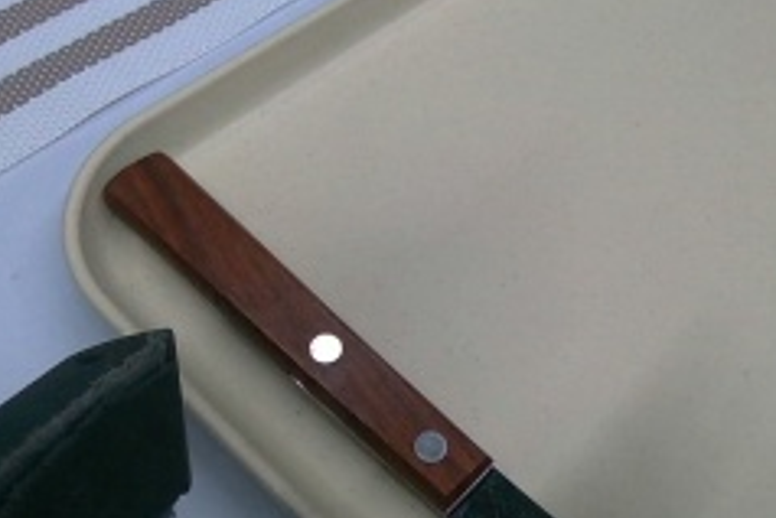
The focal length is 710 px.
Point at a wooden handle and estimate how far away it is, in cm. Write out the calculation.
Pixel: (158, 197)
Opposite edges: (272, 354), (322, 302)
Apparent span = sqrt((322 - 272)^2 + (354 - 302)^2) = 72 px
True span ≈ 1.4 cm
Distance = focal length * true span / apparent span = 710 * 1.4 / 72 = 13.8 cm
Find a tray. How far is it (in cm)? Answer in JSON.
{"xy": [650, 154], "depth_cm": 18.2}
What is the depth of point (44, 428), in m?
0.066
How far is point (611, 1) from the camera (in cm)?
21.0
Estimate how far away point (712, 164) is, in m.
0.182
